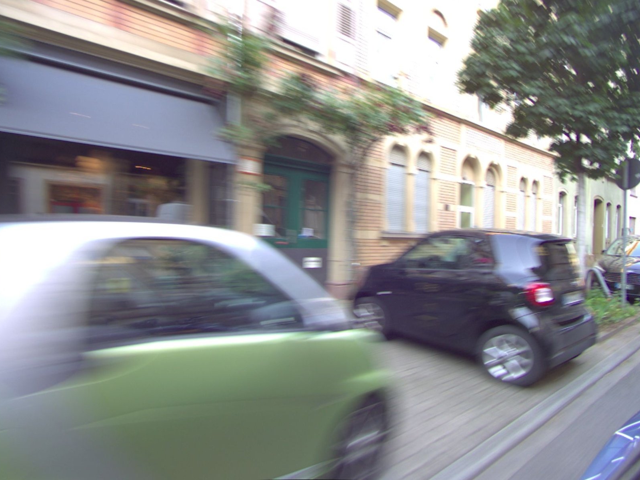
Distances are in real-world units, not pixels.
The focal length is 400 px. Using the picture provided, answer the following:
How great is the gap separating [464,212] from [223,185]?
9140 mm

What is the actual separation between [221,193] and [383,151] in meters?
4.43

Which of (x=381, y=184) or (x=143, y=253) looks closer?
(x=143, y=253)

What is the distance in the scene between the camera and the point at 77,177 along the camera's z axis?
17.6 ft

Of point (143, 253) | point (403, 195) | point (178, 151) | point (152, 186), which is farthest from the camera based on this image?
point (403, 195)

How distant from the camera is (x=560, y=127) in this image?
689 centimetres

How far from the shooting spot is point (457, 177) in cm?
1151

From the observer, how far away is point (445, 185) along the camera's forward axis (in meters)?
11.2

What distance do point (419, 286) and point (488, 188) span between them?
9.84m

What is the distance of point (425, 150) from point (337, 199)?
360 centimetres

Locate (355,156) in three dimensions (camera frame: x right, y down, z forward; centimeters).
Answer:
(75, -172, 846)

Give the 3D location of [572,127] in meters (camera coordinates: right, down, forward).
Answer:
(4.86, -2.10, 7.78)

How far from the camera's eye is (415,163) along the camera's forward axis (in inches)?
411

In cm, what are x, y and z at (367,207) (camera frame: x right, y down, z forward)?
(108, -72, 906)

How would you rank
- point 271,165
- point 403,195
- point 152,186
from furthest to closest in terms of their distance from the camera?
point 403,195 → point 271,165 → point 152,186

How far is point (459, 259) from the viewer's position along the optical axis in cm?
461

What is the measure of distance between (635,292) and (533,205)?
707cm

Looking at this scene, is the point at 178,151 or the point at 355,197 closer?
the point at 178,151

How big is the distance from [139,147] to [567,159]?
272 inches

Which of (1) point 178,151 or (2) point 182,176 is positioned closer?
(1) point 178,151

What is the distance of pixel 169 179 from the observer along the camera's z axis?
20.5 feet

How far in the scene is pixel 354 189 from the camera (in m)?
8.57

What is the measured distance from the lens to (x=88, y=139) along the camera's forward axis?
4.41 m
